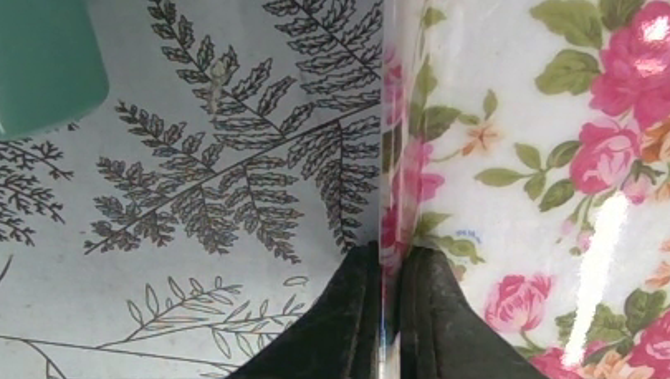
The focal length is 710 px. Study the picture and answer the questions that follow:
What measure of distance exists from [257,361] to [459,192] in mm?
65

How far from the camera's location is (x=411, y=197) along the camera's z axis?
135mm

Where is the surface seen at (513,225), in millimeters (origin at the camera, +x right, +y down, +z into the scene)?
(38, 8, 146)

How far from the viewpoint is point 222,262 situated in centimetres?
14.7

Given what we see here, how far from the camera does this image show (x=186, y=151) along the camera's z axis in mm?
131

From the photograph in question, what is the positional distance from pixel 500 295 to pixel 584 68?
57mm

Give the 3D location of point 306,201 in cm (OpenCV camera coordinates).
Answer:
(-0.5, 0.2, 14.0)

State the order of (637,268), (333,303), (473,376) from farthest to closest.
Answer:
(637,268) > (333,303) > (473,376)

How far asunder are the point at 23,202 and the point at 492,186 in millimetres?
87

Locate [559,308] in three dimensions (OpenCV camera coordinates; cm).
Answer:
(5.3, 2.8, 16.4)

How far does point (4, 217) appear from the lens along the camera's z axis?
13.5 centimetres

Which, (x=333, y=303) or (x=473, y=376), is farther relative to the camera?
(x=333, y=303)

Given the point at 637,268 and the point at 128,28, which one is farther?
the point at 637,268

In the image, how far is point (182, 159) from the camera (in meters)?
0.132

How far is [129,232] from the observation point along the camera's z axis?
0.460ft

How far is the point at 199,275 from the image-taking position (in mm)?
149

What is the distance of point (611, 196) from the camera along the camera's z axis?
0.474ft

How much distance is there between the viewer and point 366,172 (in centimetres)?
13.8

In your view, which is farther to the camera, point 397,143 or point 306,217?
point 306,217

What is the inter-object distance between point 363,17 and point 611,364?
0.117 metres

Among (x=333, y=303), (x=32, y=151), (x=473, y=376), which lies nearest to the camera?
(x=473, y=376)

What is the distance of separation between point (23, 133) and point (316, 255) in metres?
0.065

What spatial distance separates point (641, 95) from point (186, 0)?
0.084m
